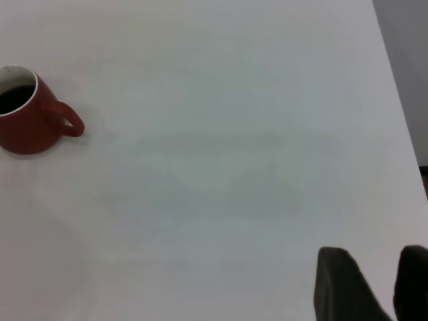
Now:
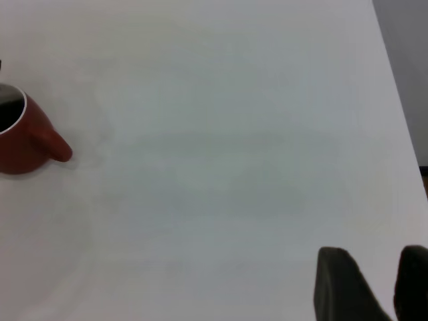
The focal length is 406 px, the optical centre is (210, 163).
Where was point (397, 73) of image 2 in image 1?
[397, 73]
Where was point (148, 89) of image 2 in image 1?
[148, 89]
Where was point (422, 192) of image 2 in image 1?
[421, 193]
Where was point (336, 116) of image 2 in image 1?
[336, 116]
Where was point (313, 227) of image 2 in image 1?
[313, 227]
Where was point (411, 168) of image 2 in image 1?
[411, 169]
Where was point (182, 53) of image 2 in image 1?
[182, 52]
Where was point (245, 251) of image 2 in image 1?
[245, 251]
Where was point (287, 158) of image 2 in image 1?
[287, 158]
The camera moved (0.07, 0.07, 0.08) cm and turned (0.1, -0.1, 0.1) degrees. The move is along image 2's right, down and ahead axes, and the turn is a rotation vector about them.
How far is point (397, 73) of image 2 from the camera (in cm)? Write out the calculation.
Match in image 1: (397, 73)
Lens distortion: small
Without the rotation = (397, 73) rotated by (-0.1, 0.1, -0.1) degrees = (398, 73)
Parallax in x = 398 − 397 = 1 px, too small to triangulate
Depth by eye ≈ 91.9 cm
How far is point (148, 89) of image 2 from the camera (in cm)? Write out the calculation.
Match in image 1: (148, 89)
Lens distortion: small
Without the rotation = (148, 89) rotated by (-0.1, 0.1, -0.1) degrees = (149, 90)
Parallax in x = 149 − 148 = 1 px, too small to triangulate
Depth by eye ≈ 58.6 cm
